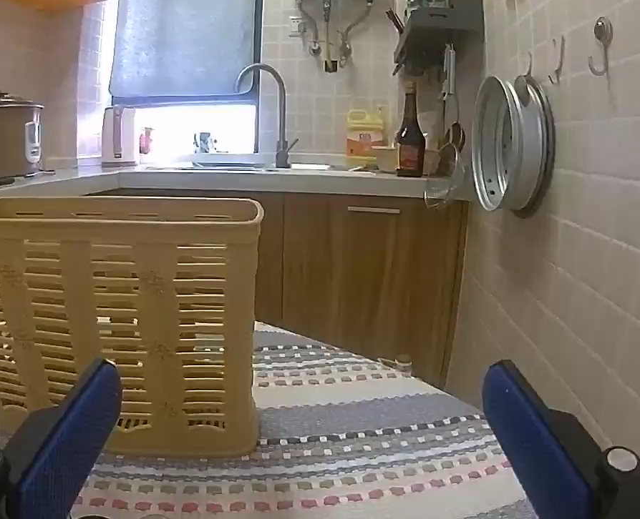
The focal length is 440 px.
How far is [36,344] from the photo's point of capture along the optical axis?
208 mm

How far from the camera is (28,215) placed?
9.81 inches

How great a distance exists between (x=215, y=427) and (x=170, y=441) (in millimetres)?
30

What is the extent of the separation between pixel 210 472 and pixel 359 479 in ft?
0.29

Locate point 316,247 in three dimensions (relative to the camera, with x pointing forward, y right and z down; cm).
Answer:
(122.9, -0.9, -3.3)

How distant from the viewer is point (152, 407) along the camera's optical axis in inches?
9.03

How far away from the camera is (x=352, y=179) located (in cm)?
116.9

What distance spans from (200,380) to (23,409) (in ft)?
0.41

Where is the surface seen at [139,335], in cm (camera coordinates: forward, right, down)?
(21.6, -9.4, 4.0)

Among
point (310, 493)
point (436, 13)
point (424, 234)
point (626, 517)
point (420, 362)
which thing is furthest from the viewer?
point (420, 362)

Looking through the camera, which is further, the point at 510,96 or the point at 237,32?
the point at 237,32

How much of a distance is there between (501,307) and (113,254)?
83.7 centimetres

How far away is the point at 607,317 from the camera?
466mm

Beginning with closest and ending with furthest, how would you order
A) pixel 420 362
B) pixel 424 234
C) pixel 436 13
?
pixel 436 13 → pixel 424 234 → pixel 420 362

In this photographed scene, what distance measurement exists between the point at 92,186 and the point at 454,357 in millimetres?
1140

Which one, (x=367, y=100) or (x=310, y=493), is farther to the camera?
(x=367, y=100)

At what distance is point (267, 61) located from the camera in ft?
5.40

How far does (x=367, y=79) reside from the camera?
1.63 meters

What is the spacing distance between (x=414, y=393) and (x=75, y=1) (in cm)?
179.7

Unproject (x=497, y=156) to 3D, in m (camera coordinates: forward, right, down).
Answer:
(0.869, 0.380, -0.216)

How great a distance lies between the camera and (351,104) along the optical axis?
166.0 cm

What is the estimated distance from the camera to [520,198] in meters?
0.70

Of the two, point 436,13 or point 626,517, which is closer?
point 626,517
